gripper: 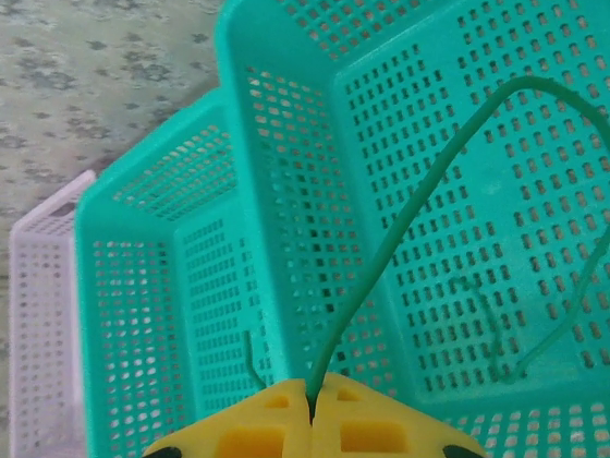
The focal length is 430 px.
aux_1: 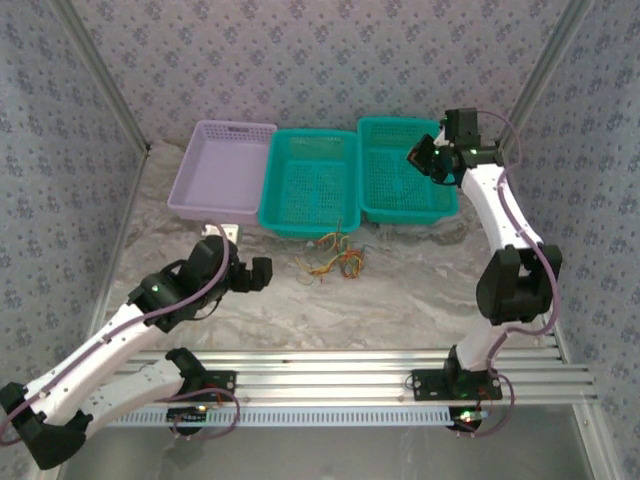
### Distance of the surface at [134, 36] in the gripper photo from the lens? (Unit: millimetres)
~367 mm

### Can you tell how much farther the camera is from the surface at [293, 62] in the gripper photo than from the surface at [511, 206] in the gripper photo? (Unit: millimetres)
~66 mm

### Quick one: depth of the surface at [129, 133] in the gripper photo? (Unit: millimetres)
~489 mm

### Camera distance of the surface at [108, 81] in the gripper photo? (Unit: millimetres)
~408 mm

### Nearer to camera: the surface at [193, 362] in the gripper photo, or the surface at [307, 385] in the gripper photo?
the surface at [307, 385] in the gripper photo

